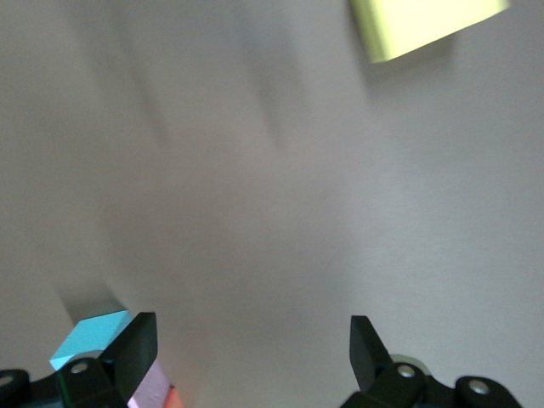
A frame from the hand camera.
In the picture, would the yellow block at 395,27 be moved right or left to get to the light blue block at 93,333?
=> Left
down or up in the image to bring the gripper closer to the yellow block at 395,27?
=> Up
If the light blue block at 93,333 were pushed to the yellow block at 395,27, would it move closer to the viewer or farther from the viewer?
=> Closer
